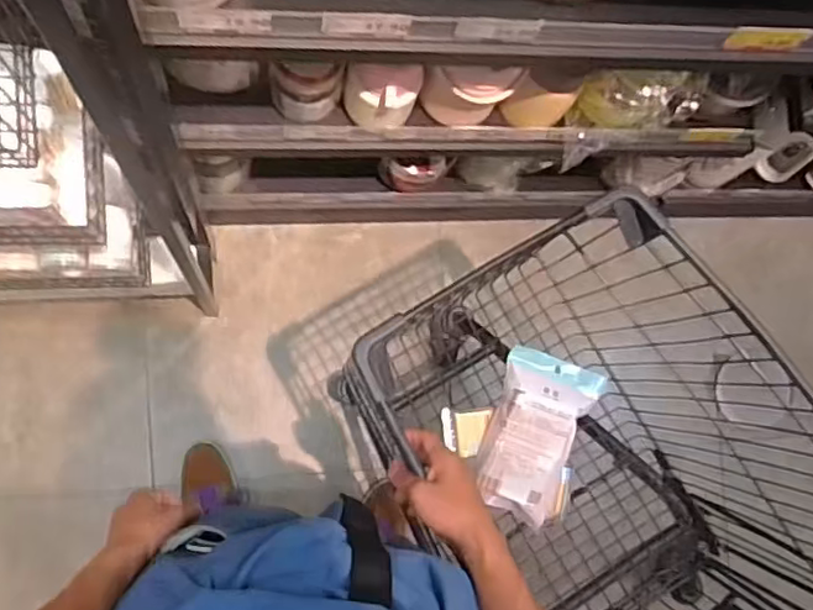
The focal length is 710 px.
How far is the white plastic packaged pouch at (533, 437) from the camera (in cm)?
99.0
